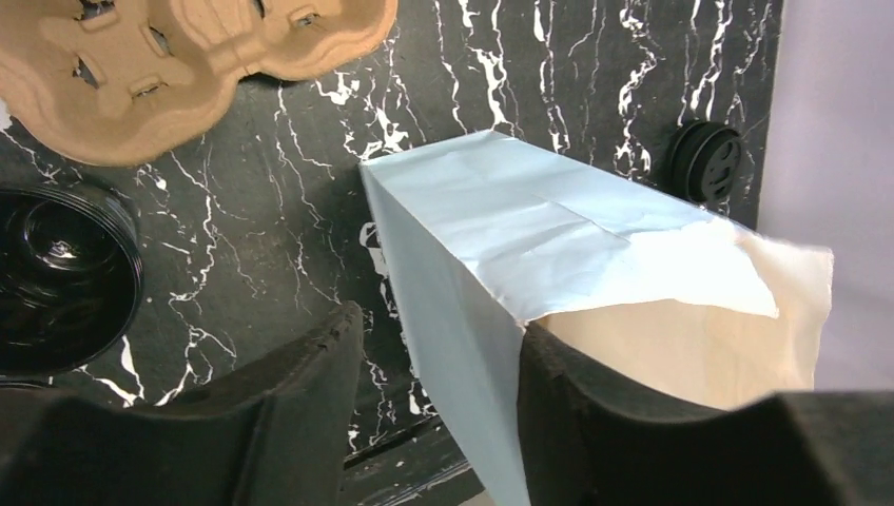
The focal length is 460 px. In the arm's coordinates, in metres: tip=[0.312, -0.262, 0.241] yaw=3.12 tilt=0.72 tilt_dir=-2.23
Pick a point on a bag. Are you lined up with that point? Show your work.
Bag: at (526, 237)
Going straight down, the gripper lands at: (295, 197)
Error right in the image ≈ 0.040 m
Error up in the image ≈ 0.020 m (measured in the arm's xy plane; from this camera angle, the point appears below the landing spot)
Image right, in the arm's axes = (cos(yaw), sin(yaw)) = (cos(3.12), sin(3.12)) = (-1.000, 0.022)
Image up, in the arm's axes = (-sin(yaw), cos(yaw)) = (-0.022, -1.000)
Move = error right × image right + error up × image up = 0.040 × (-1.000, 0.022) + 0.020 × (-0.022, -1.000) = (-0.040, -0.019) m
Target = tip + move = (0.312, -0.262) + (-0.040, -0.019) = (0.272, -0.281) m
Distance to move = √((-0.040)² + (-0.019)²) = 0.044 m
Lined up (within 0.02 m)? 0.044 ≥ 0.02, so no
